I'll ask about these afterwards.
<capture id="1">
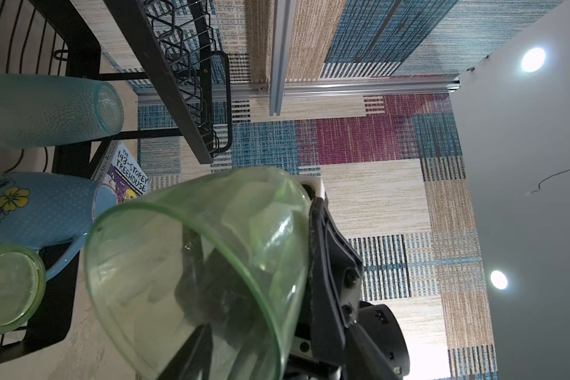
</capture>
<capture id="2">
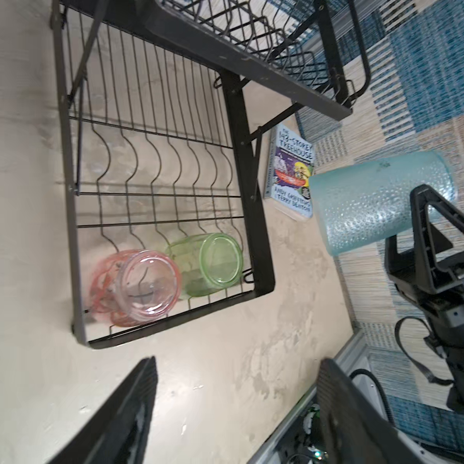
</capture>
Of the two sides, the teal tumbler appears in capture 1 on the left.
